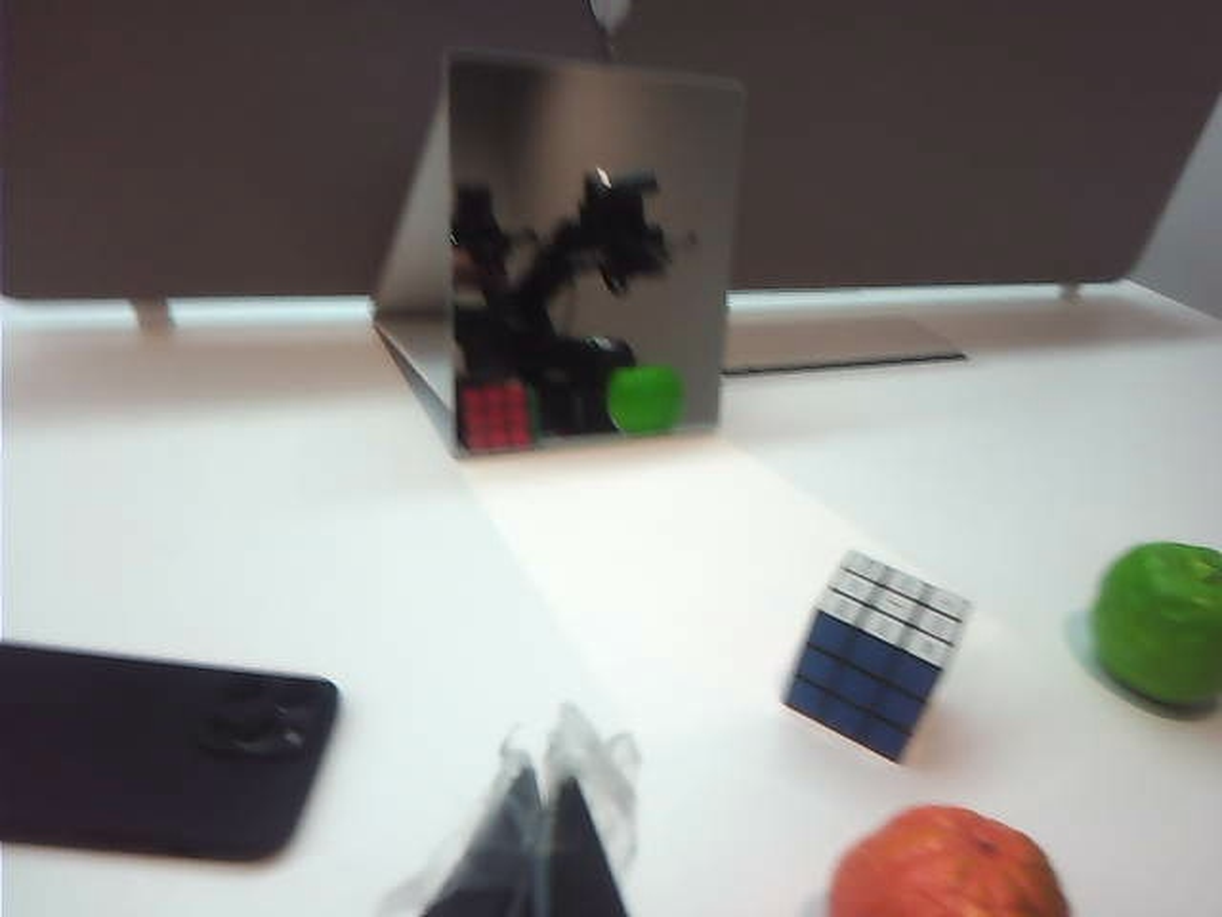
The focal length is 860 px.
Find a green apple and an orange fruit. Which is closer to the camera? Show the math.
Green apple: at (1156, 619), depth ≈ 41.8 cm
Orange fruit: at (940, 860), depth ≈ 25.6 cm
Compare the depths: 25.6 < 41.8
Answer: orange fruit
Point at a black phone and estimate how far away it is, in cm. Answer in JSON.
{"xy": [146, 755], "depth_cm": 31.0}
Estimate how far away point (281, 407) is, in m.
0.55
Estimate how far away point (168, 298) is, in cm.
59.8
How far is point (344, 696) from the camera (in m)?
0.36
